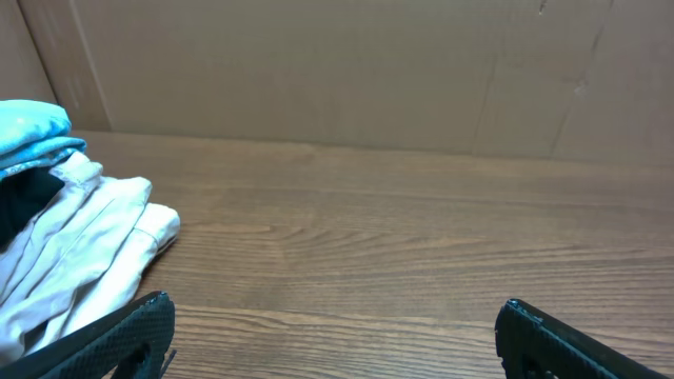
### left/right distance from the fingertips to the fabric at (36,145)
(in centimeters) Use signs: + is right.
-25.0

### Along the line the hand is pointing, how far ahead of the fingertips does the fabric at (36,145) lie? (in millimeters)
197

